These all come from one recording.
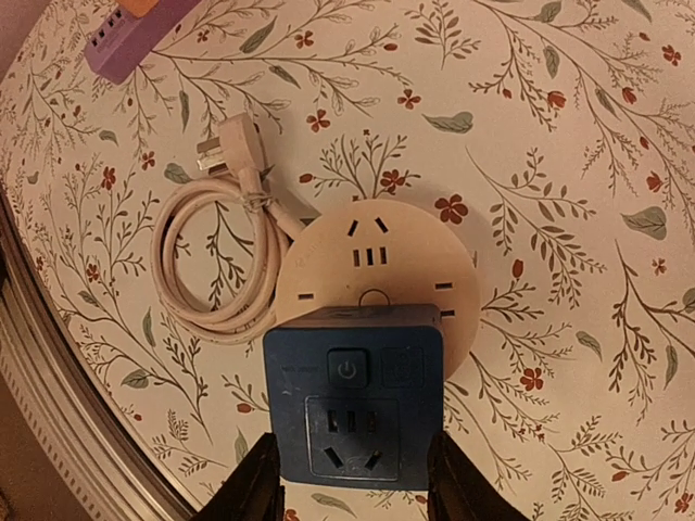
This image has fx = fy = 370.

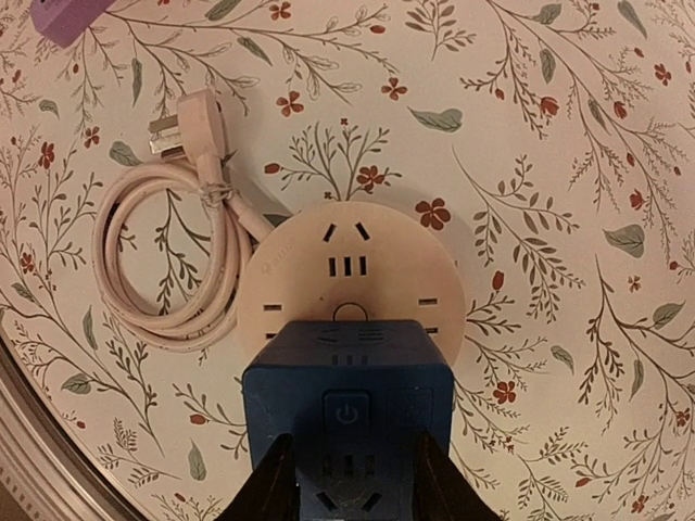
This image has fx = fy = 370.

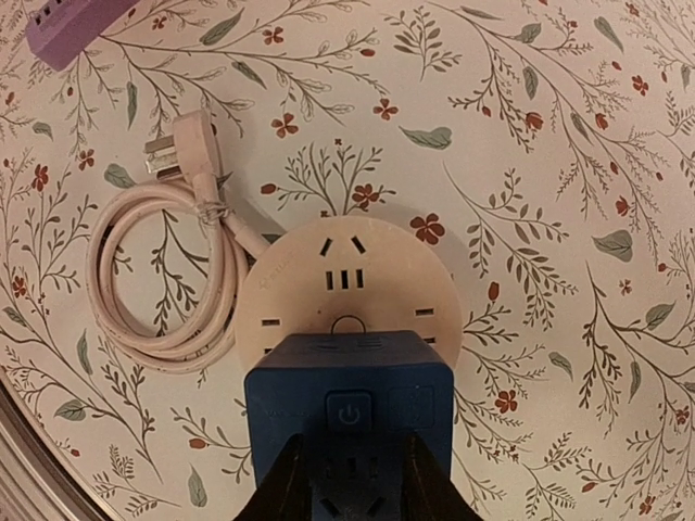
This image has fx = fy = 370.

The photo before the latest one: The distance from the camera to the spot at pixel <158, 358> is 7.5 inches.
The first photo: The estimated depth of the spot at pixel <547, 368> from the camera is 7.1 inches.
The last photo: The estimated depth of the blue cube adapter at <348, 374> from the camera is 3.8 inches.
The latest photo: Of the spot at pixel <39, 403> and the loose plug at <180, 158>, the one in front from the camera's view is the loose plug at <180, 158>.
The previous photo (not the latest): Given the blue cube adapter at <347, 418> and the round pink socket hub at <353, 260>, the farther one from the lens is the round pink socket hub.
